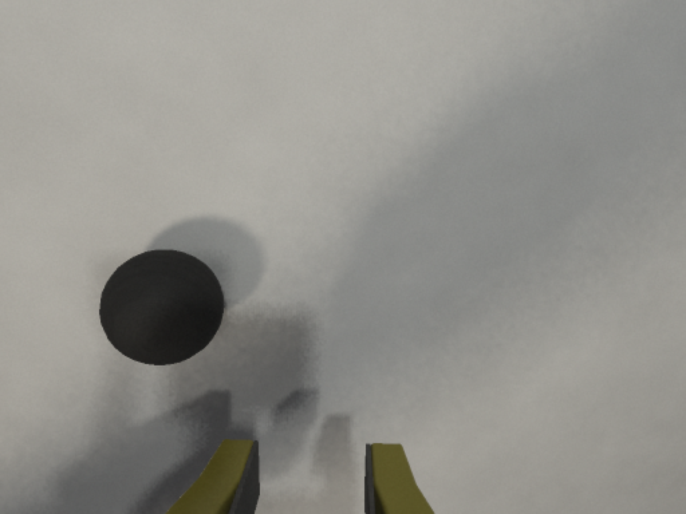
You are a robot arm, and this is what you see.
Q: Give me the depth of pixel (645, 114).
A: 189 mm.
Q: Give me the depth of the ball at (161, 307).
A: 144 mm.
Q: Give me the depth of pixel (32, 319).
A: 179 mm.
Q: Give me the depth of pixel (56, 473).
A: 215 mm.
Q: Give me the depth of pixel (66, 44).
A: 142 mm.
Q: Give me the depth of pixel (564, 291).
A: 223 mm.
